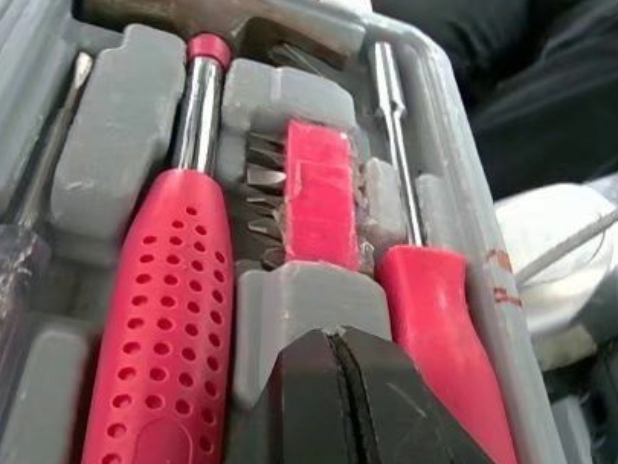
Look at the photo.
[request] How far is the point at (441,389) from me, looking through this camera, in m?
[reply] around 0.105 m
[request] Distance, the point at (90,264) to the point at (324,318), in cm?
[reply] around 4.5 cm
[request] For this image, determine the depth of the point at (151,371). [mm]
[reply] around 87 mm
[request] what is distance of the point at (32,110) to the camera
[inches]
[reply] around 4.6 in
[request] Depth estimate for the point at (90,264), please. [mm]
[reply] around 110 mm
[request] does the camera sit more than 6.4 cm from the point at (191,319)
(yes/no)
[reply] yes
